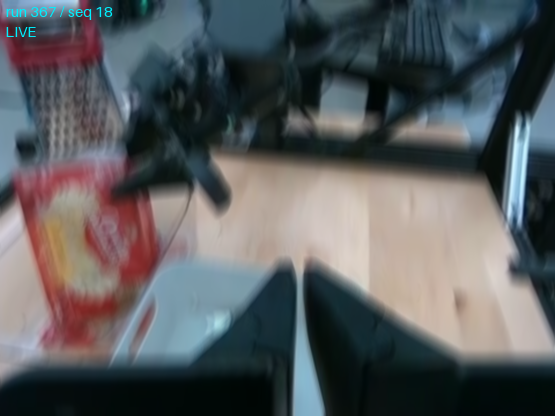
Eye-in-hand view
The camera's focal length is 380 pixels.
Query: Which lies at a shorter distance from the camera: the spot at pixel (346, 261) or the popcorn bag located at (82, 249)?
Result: The popcorn bag located at (82, 249)
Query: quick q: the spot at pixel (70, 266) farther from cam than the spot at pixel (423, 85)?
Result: No
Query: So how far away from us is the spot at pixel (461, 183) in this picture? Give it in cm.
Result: About 60.7 cm
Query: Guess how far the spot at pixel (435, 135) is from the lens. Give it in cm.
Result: About 71.1 cm
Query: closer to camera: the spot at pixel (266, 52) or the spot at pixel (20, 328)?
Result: The spot at pixel (266, 52)
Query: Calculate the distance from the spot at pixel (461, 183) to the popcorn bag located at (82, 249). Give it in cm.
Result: About 55.1 cm
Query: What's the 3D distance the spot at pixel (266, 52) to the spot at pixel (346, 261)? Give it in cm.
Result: About 28.0 cm
